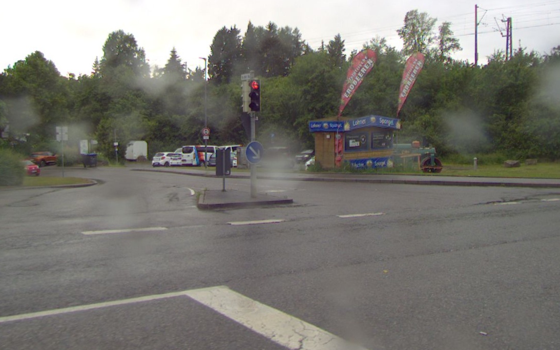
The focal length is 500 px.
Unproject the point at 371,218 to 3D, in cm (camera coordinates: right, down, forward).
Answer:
(177, 80, 1037)

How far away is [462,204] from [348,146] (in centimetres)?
1360

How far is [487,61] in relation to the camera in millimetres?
48272

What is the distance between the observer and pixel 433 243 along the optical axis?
8134 mm

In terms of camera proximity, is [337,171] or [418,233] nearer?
[418,233]

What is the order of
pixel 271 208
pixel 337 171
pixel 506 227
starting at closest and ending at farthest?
pixel 506 227 < pixel 271 208 < pixel 337 171

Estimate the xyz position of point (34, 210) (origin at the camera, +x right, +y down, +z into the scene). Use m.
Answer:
(-2.45, 0.35, 4.82)

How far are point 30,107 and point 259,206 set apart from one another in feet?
191

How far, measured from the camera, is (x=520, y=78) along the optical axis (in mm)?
47348

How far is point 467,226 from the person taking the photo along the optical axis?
965cm

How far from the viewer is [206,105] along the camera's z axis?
68726 mm

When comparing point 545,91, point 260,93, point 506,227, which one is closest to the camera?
point 506,227

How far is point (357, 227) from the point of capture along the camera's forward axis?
9.08 meters

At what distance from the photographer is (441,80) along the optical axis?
173ft

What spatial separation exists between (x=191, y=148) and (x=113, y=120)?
19.0m

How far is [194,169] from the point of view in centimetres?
3803

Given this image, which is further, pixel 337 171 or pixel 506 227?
pixel 337 171

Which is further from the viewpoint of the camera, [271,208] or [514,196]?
[514,196]

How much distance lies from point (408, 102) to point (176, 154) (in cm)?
2382

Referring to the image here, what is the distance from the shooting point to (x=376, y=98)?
175ft

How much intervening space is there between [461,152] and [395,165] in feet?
76.3

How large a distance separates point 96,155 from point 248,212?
43241 mm

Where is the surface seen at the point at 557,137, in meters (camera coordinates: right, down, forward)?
(22.13, -3.02, 43.68)
